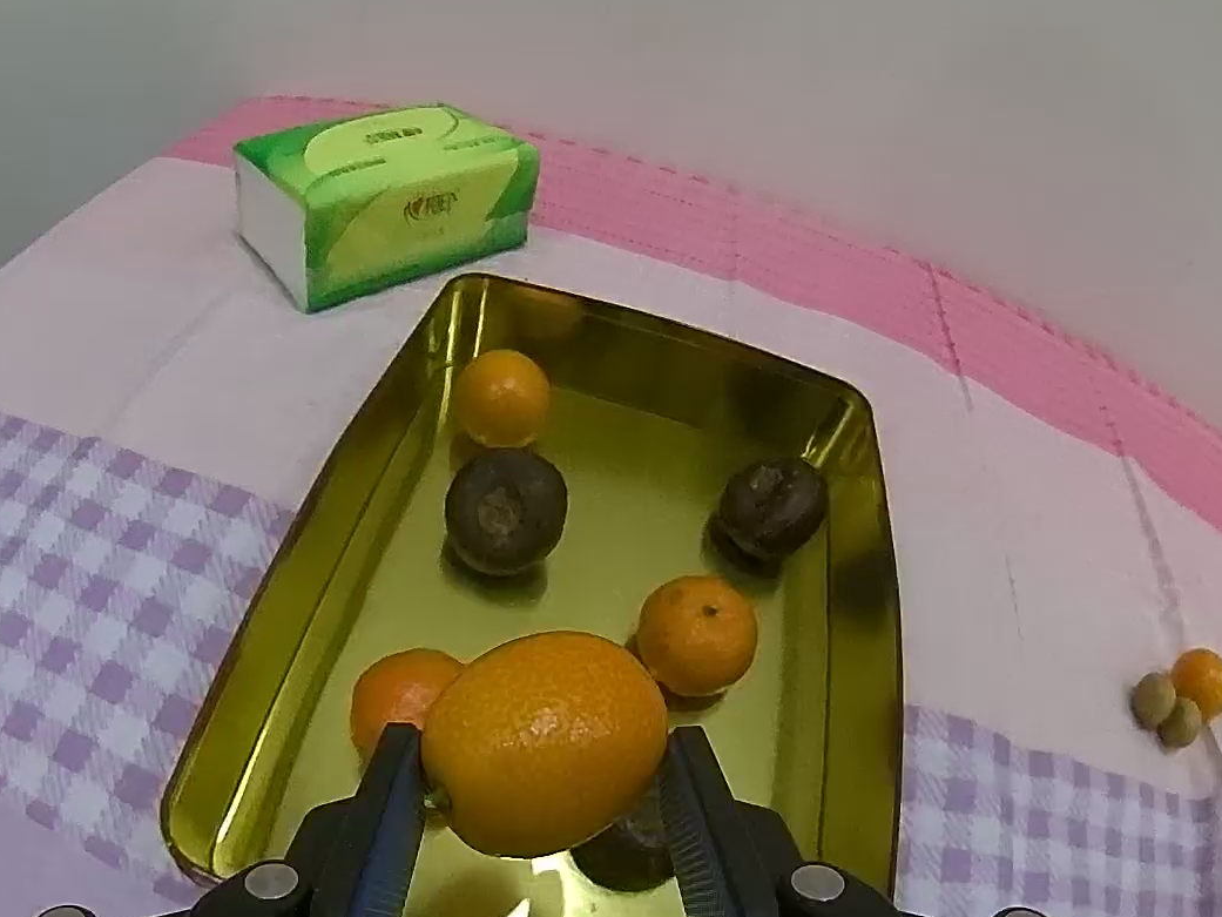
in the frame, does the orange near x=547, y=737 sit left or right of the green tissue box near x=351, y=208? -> right
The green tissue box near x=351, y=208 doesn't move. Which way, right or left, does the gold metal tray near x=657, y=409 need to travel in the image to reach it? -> left
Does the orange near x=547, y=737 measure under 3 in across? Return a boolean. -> true
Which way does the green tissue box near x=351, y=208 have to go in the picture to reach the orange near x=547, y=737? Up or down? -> down
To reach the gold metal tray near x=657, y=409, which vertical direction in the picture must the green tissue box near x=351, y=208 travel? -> down
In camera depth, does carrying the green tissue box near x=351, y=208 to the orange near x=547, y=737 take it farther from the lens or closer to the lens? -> closer
